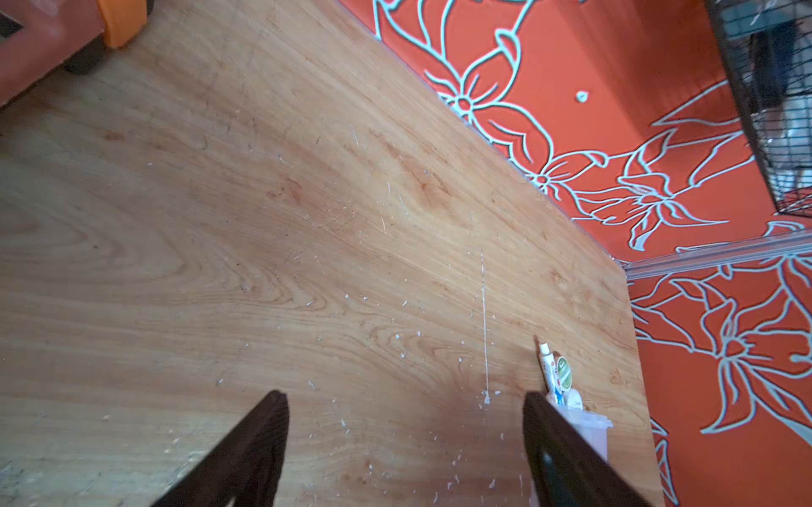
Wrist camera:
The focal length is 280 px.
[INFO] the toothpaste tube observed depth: 39.9 cm.
